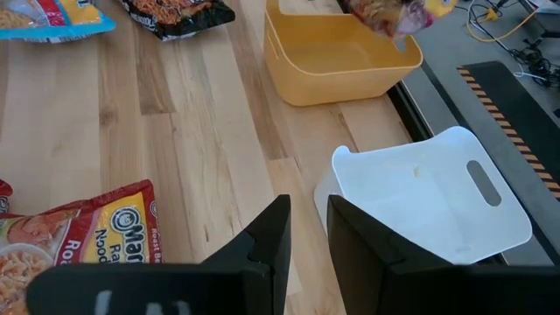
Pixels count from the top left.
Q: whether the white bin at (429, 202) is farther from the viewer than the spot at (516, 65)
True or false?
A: false
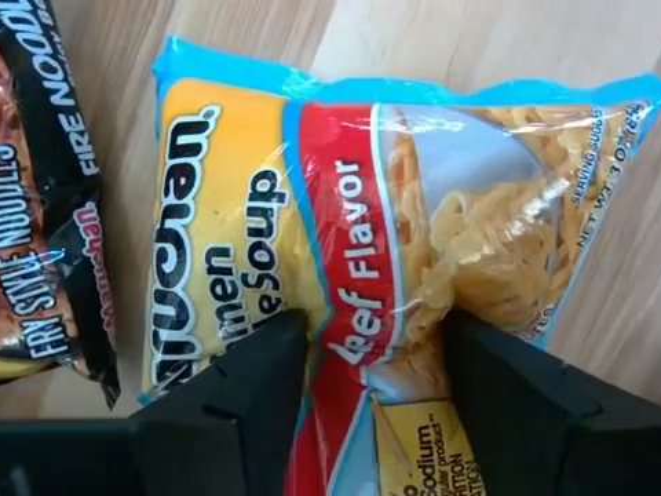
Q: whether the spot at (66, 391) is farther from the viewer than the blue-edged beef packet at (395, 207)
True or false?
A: true
